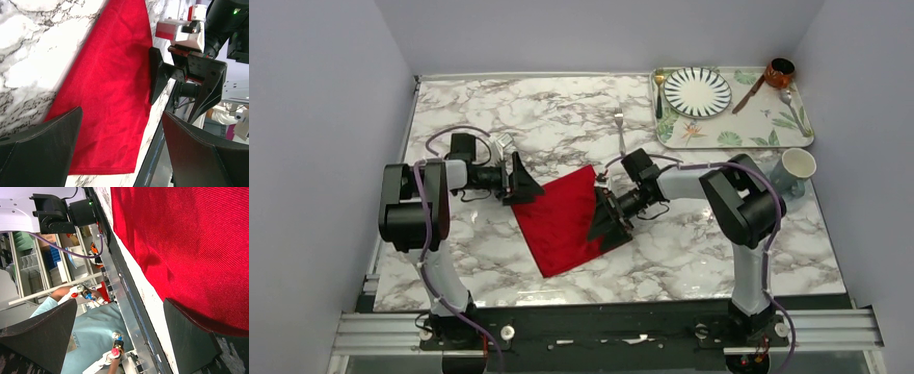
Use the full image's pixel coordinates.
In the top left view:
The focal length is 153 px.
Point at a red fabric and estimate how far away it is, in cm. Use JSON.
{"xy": [113, 97], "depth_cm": 20.5}
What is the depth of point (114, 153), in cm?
22.8
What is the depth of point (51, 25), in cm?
11.7
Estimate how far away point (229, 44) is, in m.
0.304
